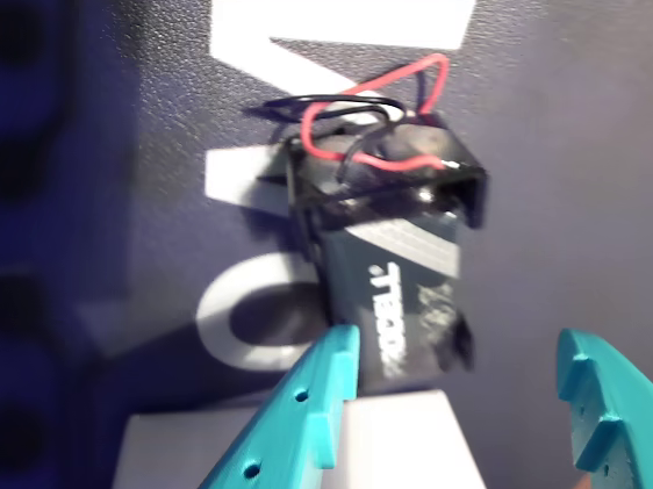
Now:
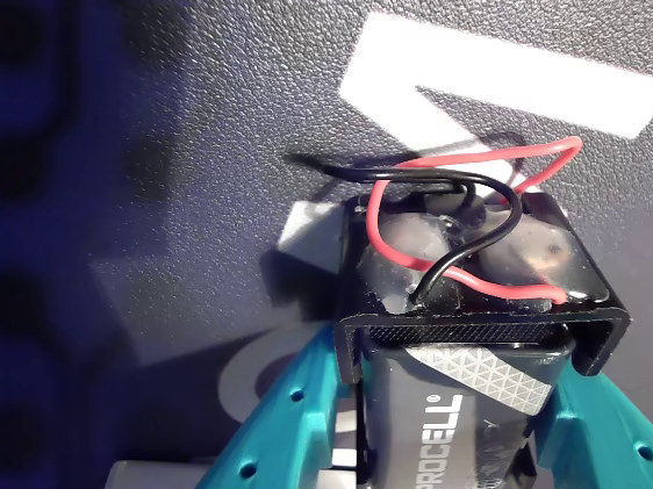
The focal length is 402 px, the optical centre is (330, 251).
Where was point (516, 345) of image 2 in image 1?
moved
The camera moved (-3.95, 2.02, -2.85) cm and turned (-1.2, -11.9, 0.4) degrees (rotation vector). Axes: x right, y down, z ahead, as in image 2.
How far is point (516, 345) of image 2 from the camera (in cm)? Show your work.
In image 1: it moved, so can't triangulate
Depth by eye ≈ 7.7 cm
